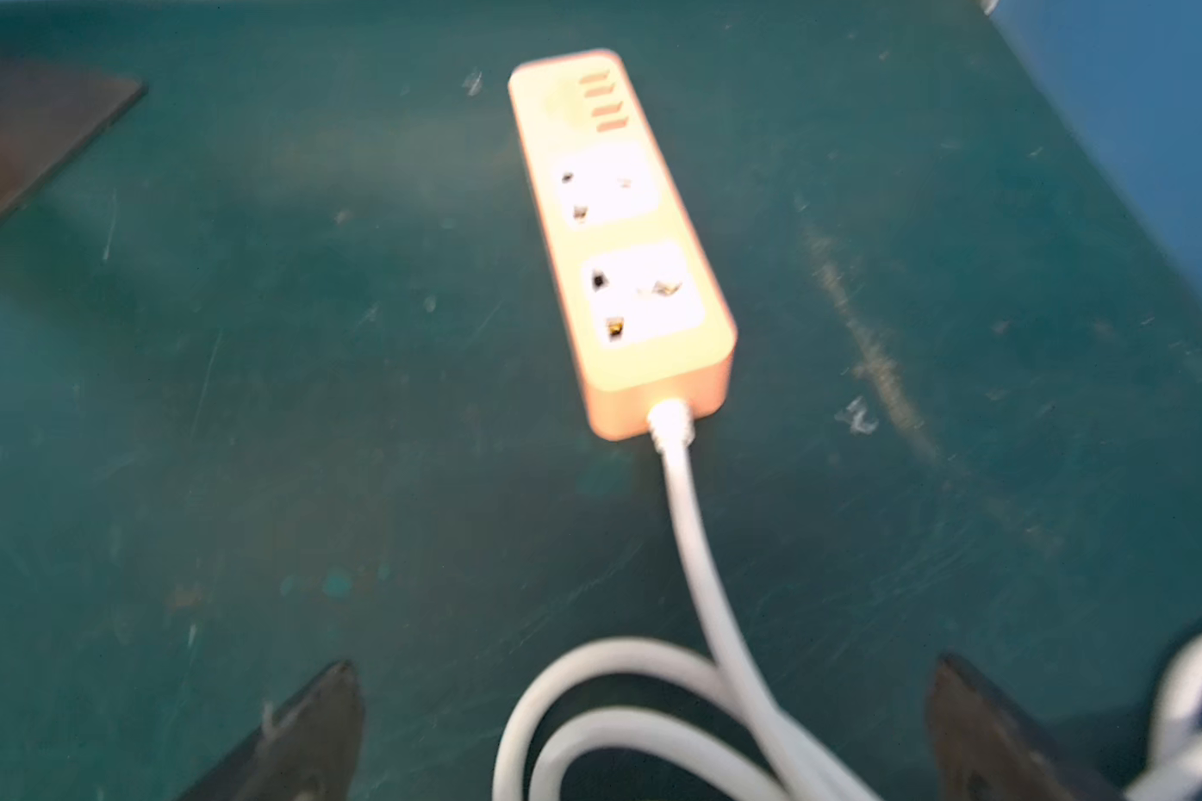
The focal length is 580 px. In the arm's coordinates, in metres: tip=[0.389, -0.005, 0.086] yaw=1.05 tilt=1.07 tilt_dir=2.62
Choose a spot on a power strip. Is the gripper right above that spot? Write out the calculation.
Power strip: pixel (625, 245)
Going straight down, the gripper lands at: (652, 740)
Gap right in the image ≈ -0.008 m
Gap up in the image ≈ 0.139 m
Image right, in the arm's axes = (cos(yaw), sin(yaw)) = (cos(1.05), sin(1.05)) = (0.498, 0.867)
Image up, in the arm's axes = (-sin(yaw), cos(yaw)) = (-0.867, 0.498)
Move = gap right × image right + gap up × image up = -0.008 × (0.498, 0.867) + 0.139 × (-0.867, 0.498) = (-0.124, 0.062) m
Goal = tip + move = (0.389, -0.005) + (-0.124, 0.062) = (0.265, 0.057) m
Distance to move = √((-0.124)² + 0.062²) = 0.139 m
Lined up (within 0.02 m)? 0.139 ≥ 0.02, so no
